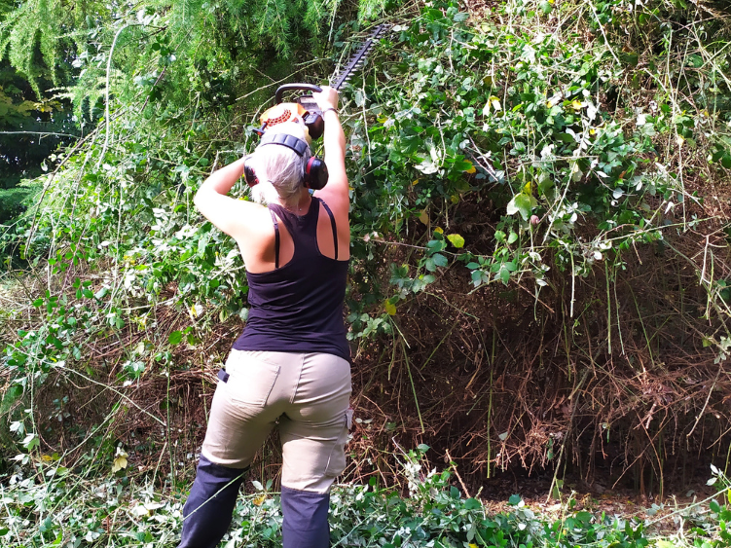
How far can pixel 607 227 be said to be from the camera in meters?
2.62

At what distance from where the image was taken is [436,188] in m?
2.74

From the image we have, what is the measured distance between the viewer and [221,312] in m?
2.97

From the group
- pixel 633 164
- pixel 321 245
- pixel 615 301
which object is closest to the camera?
pixel 321 245

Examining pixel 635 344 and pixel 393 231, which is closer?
pixel 393 231

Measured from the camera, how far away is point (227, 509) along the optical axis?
2.19 metres

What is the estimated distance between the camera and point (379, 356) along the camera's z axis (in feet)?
10.6

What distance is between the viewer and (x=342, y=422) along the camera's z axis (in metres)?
2.18

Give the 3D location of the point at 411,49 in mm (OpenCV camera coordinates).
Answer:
(235, -1157, 3147)

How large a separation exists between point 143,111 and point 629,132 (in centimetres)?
258

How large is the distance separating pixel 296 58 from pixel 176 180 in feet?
3.10

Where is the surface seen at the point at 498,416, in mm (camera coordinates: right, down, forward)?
(748, 798, 3423)

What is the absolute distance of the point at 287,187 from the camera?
2.04 metres

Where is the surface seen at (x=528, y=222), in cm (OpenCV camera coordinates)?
(71, -22, 266)

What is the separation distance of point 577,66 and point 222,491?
7.76 ft

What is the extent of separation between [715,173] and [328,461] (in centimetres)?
243

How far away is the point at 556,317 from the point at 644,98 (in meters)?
1.21

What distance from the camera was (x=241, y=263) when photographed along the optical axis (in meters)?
2.79

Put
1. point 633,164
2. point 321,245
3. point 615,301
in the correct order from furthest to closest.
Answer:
point 615,301 > point 633,164 > point 321,245

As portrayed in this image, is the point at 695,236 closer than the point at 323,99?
No

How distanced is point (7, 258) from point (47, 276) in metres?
0.36

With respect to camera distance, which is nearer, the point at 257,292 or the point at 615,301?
the point at 257,292

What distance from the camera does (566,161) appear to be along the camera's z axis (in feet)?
8.73
